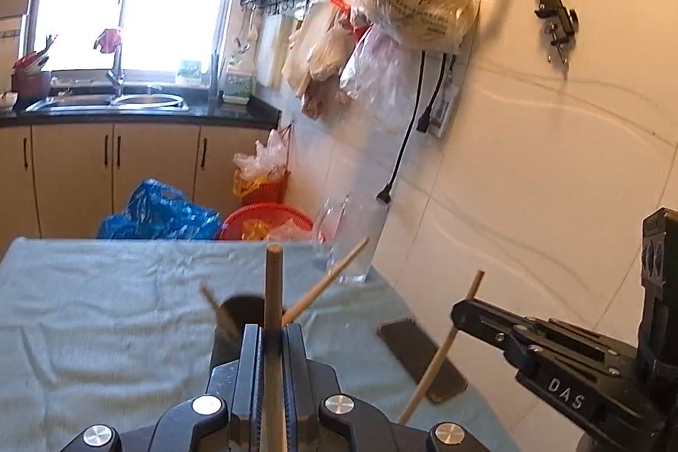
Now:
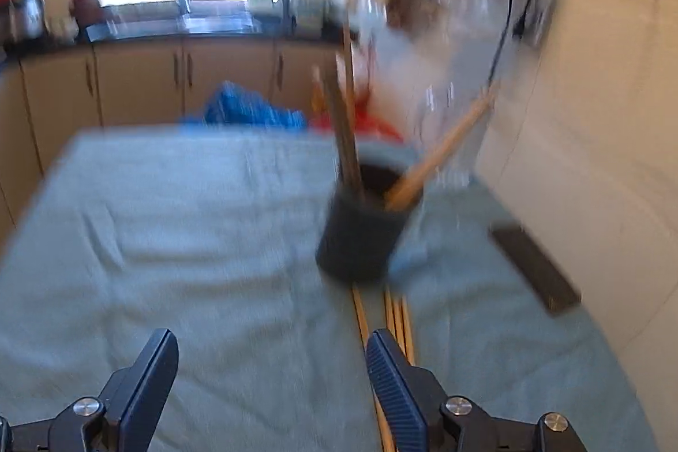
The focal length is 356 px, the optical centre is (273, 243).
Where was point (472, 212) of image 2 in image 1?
[364, 311]
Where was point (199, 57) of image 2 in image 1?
[129, 137]
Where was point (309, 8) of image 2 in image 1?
[236, 85]
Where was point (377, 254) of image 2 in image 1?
hidden
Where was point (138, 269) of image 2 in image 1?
[66, 384]
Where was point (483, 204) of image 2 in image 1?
[378, 300]
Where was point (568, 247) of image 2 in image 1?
hidden
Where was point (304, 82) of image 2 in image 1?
[225, 164]
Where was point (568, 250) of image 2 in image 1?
hidden
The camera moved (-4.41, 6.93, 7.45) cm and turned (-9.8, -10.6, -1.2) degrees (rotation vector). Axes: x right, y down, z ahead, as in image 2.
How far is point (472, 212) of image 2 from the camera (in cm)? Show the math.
Match in image 1: (364, 311)
Lens distortion: too large to triangulate
Depth by eye ≈ 47.8 cm
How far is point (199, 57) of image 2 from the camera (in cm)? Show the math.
Match in image 1: (129, 137)
Lens distortion: too large to triangulate
Depth by eye ≈ 126.0 cm
